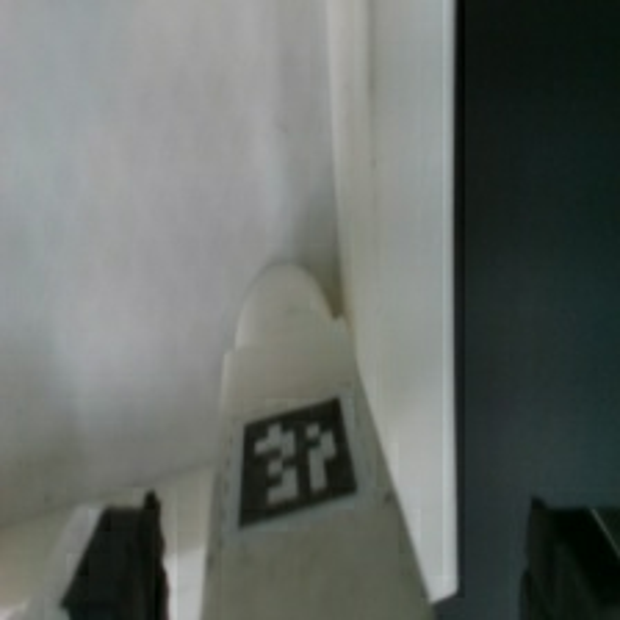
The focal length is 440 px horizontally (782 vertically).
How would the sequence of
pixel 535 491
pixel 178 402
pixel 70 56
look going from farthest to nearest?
pixel 535 491 → pixel 178 402 → pixel 70 56

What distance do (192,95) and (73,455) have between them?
0.251 feet

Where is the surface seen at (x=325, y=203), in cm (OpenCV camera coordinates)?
(0.3, -1.8, 13.8)

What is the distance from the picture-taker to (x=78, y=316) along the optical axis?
0.442 feet

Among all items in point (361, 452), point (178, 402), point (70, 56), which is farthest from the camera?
point (178, 402)

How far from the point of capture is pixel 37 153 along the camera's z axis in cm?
12.5

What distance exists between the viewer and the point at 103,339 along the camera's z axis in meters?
0.137

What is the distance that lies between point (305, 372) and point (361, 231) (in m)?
0.029

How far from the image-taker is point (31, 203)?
127mm

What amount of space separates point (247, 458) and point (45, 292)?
92 mm

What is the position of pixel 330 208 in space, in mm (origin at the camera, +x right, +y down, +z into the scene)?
(5, -17, 138)

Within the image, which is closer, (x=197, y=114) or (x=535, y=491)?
(x=197, y=114)

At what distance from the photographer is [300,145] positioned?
134 millimetres

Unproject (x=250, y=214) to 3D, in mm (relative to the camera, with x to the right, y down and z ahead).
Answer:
(-20, -16, 136)

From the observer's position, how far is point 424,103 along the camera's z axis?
10.9cm

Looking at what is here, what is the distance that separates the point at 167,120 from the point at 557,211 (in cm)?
12.9

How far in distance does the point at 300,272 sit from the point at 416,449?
0.046m

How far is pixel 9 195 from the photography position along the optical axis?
12.6 cm

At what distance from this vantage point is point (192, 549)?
0.124 metres

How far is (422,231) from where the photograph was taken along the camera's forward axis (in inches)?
4.54

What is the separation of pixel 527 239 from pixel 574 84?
0.103 feet

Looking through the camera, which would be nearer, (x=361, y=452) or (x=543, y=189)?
(x=361, y=452)
